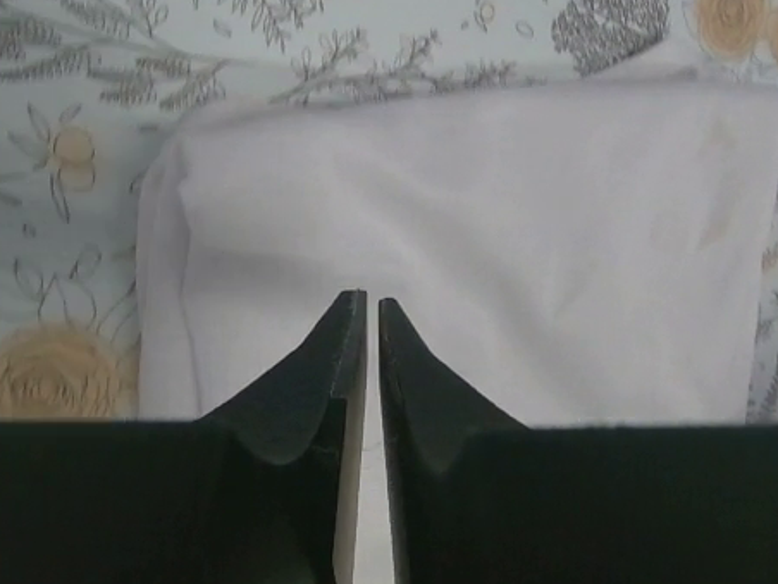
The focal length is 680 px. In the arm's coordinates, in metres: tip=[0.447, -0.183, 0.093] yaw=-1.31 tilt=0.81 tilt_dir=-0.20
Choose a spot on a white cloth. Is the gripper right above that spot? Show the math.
White cloth: at (565, 233)
Going straight down, the gripper lands at: (299, 268)
Gap right in the image ≈ 0.095 m
Gap up in the image ≈ 0.004 m
Image right, in the arm's axes = (cos(yaw), sin(yaw)) = (cos(-1.31), sin(-1.31)) = (0.258, -0.966)
Image up, in the arm's axes = (-sin(yaw), cos(yaw)) = (0.966, 0.258)
Move = gap right * image right + gap up * image up = 0.095 * (0.258, -0.966) + 0.004 * (0.966, 0.258) = (0.028, -0.091) m
Goal = tip + move = (0.447, -0.183) + (0.028, -0.091) = (0.475, -0.274) m
Length of the move = sqrt(0.028^2 + (-0.091)^2) = 0.095 m
Lined up (within 0.02 m)? 0.095 >= 0.02, so no
